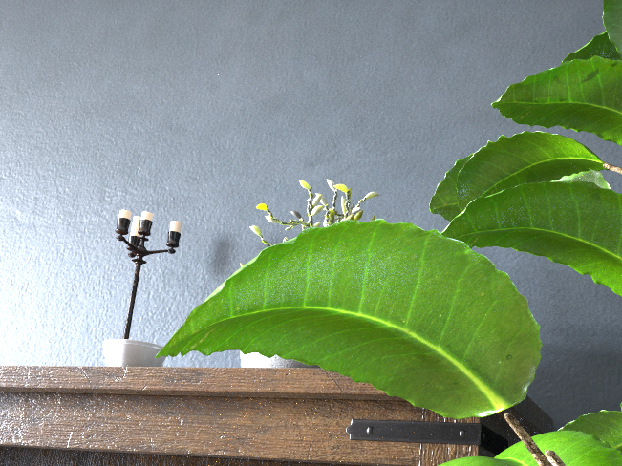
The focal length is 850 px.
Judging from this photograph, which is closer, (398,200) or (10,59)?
(398,200)

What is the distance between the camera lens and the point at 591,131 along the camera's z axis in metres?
0.96

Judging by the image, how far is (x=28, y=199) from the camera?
7.64 ft

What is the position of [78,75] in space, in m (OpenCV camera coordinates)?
(-0.64, -0.43, 2.42)

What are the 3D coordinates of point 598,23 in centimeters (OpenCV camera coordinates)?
(62, -45, 180)

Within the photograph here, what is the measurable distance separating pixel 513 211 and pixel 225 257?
4.31 ft

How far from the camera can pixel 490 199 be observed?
0.72 metres

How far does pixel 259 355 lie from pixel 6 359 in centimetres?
98

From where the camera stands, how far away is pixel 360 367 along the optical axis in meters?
0.60

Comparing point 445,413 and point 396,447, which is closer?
point 445,413

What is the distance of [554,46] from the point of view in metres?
1.83

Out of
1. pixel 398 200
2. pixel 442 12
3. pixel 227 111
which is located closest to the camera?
pixel 398 200

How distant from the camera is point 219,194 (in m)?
2.07

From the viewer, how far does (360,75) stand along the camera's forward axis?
2.02 metres

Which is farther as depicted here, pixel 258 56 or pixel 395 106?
pixel 258 56

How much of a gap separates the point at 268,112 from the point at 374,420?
104 cm

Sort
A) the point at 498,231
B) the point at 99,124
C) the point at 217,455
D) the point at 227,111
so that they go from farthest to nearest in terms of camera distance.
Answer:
the point at 99,124
the point at 227,111
the point at 217,455
the point at 498,231

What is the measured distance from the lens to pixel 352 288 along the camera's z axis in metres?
0.51

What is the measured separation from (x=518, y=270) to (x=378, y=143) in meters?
0.46

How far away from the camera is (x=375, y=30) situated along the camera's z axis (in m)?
2.05

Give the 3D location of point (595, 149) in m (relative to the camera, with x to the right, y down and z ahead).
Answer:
(0.58, -0.17, 1.71)

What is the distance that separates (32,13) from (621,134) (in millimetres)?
2084

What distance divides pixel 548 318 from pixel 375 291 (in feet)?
3.89
